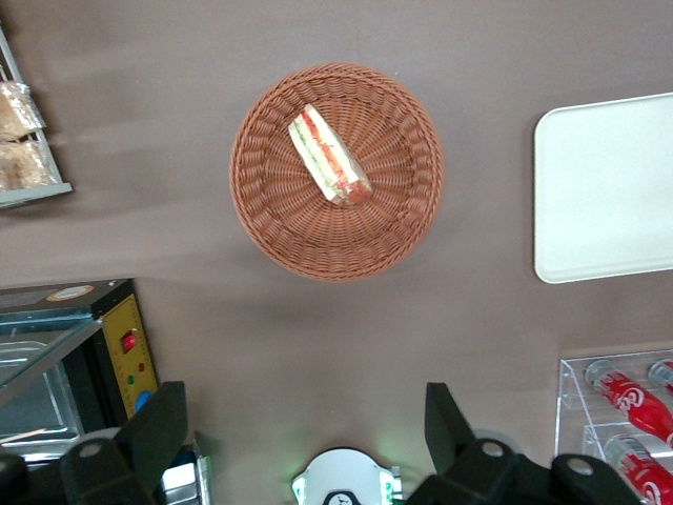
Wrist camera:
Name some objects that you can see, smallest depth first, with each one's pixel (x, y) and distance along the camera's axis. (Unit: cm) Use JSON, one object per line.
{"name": "wrapped sandwich", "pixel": [338, 175], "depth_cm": 48.9}
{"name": "red soda bottle", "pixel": [653, 482], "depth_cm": 54.5}
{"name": "black toaster oven", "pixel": [76, 361], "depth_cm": 54.8}
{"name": "plastic bread bag", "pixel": [25, 164], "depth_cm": 55.9}
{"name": "red soda bottle", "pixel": [643, 409], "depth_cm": 57.1}
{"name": "round wicker basket", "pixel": [394, 140], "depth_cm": 58.2}
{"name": "white tray", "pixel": [604, 182], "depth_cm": 60.8}
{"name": "clear acrylic rack", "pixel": [586, 420], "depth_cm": 72.3}

